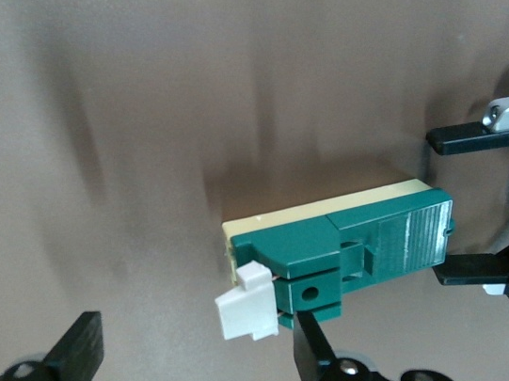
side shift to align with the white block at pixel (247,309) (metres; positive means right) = +0.02
